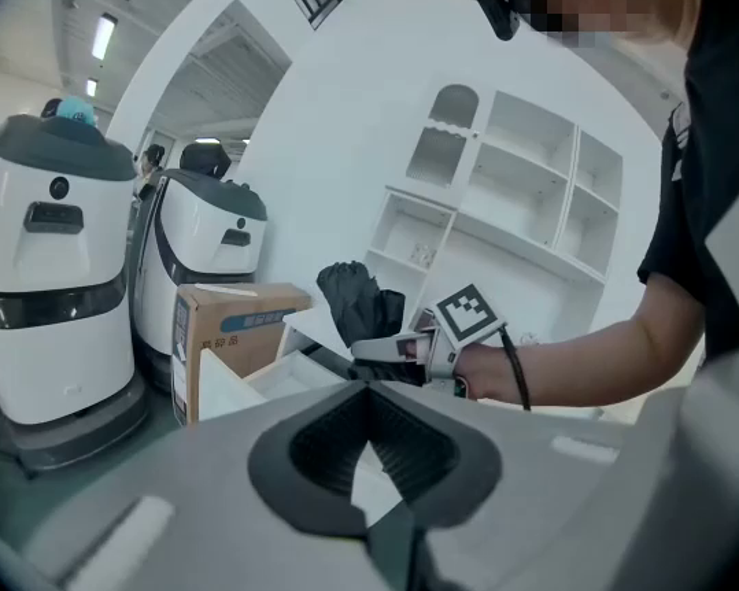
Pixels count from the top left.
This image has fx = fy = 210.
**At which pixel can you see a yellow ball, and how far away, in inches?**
Not in frame.

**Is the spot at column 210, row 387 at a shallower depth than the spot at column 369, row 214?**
Yes.

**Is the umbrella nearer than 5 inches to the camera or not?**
No.

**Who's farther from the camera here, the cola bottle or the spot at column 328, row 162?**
Not in this picture.

